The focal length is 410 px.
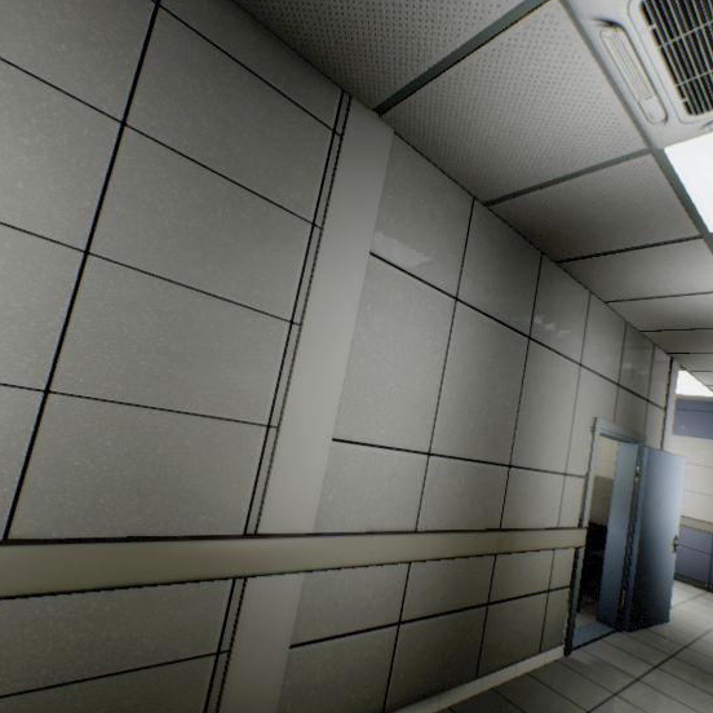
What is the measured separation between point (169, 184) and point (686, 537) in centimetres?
958

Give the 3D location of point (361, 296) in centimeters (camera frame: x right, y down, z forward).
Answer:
(2, -31, 219)

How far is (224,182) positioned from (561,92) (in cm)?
151

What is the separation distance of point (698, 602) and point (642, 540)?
3.01 metres

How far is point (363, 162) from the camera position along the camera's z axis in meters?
2.16

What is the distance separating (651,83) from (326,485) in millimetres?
2201

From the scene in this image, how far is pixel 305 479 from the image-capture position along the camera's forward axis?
76.8 inches

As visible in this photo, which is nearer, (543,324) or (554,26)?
(554,26)

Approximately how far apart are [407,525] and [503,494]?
0.99 m

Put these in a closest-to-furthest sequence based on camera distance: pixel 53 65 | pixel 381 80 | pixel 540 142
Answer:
pixel 53 65 → pixel 381 80 → pixel 540 142

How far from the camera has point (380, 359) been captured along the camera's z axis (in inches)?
89.6

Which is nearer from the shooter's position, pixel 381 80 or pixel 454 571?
pixel 381 80

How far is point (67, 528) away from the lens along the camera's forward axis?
4.62 feet

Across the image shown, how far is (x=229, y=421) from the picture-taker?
1.75 metres

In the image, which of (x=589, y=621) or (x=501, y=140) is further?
(x=589, y=621)

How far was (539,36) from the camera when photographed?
1.62 meters

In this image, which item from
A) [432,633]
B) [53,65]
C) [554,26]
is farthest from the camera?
[432,633]

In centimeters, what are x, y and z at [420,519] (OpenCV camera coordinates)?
(39, 100, 248)

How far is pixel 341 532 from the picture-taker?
6.78 feet

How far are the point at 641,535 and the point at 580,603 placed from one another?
50.4 inches

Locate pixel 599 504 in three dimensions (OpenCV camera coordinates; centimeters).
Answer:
(336, 205, 556)

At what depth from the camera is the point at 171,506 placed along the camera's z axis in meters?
1.61

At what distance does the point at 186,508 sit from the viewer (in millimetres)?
1645
